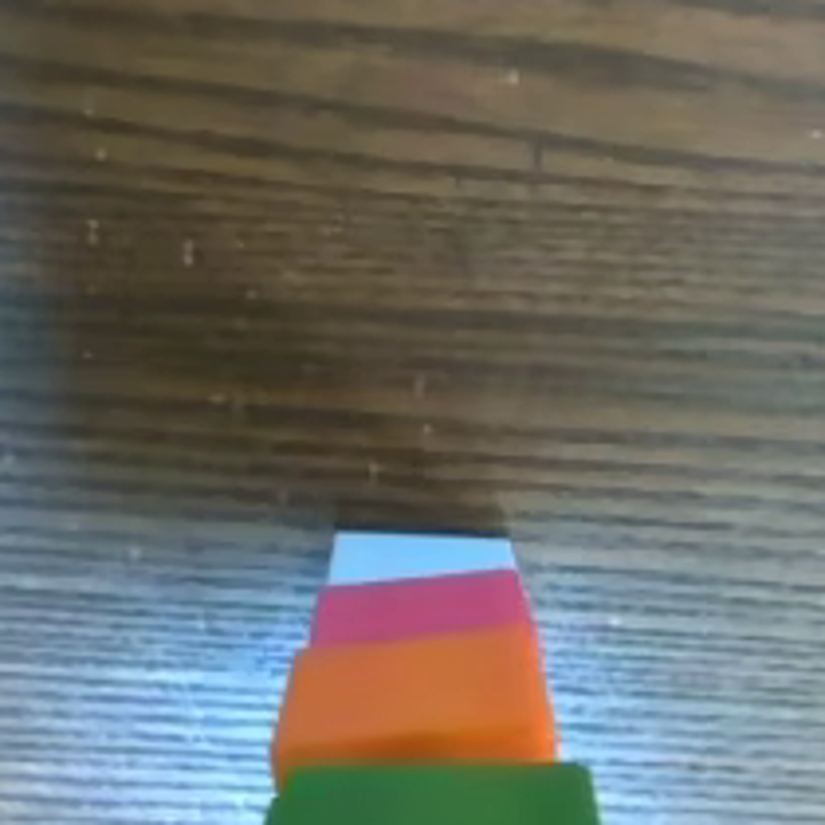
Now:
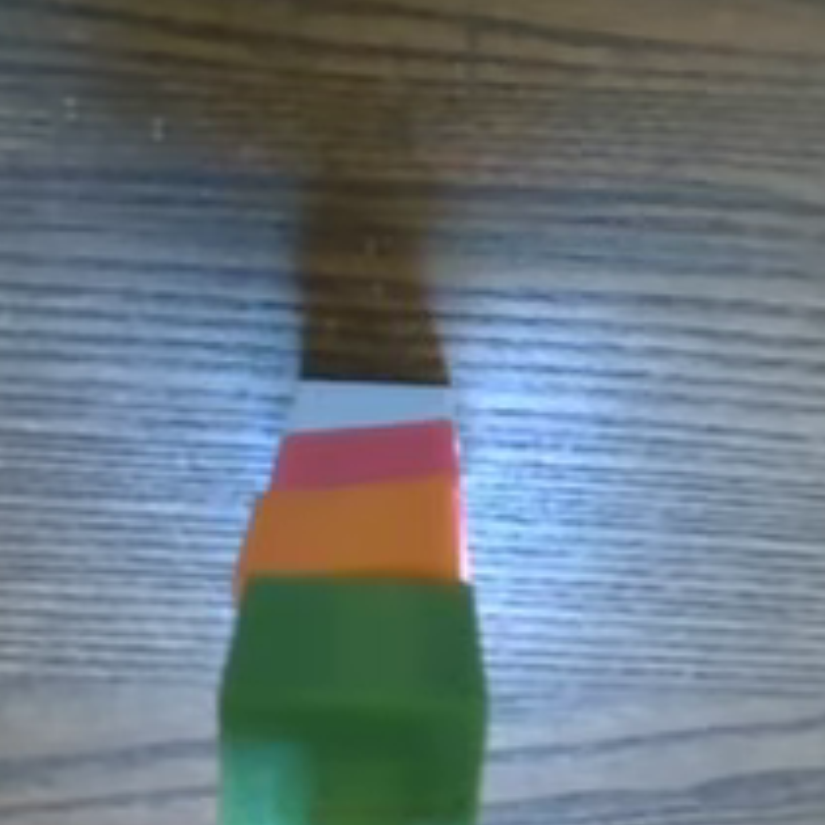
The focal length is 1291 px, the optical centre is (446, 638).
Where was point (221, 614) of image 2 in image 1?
[238, 799]
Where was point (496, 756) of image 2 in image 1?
out of view
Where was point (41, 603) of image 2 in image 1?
[33, 786]
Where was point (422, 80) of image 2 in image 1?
[481, 202]
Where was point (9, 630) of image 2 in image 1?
out of view
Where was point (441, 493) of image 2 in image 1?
[521, 646]
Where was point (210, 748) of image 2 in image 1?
out of view
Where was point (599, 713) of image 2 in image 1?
out of view
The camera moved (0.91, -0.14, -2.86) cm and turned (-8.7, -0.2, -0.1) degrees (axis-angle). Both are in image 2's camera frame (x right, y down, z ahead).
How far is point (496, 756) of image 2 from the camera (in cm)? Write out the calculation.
Match in image 1: out of view, so can't triangulate
Estimated depth ~ 24.7 cm
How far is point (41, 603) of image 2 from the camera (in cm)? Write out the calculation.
Match in image 1: (33, 786)
Lens distortion: small
Corrected for the turn = (33, 786) rotated by (8.7, 0.2, 0.1) degrees = (40, 589)
Disparity in y = 589 - 603 = -14 px
Pixels from centre = 589 - 638 = -49 px
Depth = (focal length * move down - pixels from centre * move ahead) / disparity = (1291 * (-0.14) - (-49) * (-2.86)) / (-14) = (-180.74 - 140.14) / (-14) = -320.88 / (-14) = 22.9 cm
